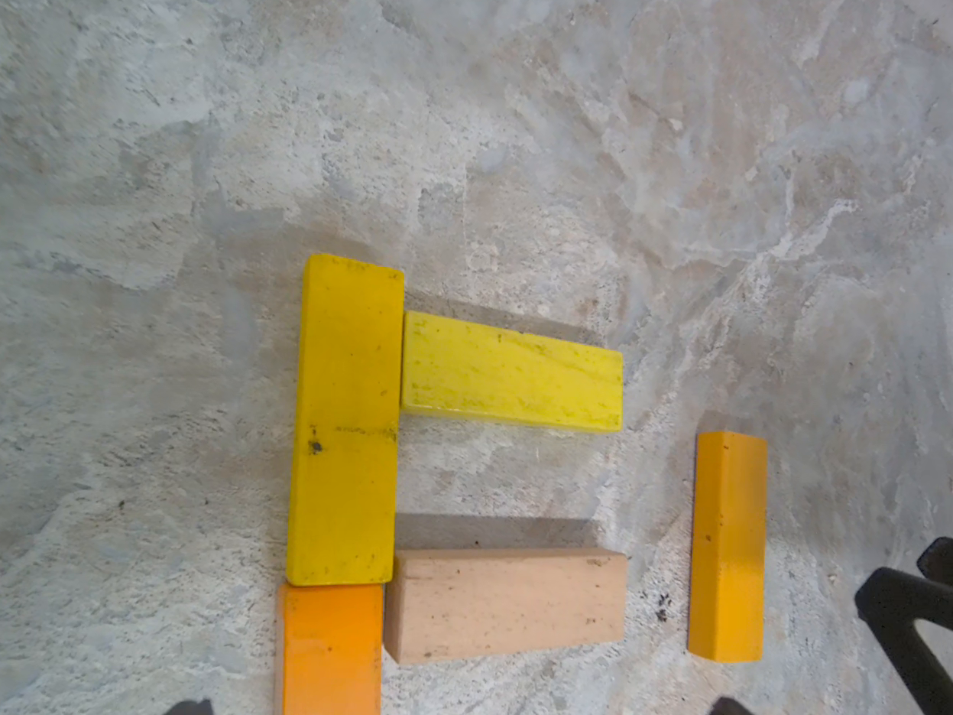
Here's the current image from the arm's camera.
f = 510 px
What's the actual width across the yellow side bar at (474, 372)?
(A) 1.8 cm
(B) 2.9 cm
(B)
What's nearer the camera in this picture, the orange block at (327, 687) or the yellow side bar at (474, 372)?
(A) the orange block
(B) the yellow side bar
(A)
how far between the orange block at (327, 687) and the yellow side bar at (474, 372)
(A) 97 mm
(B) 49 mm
(A)
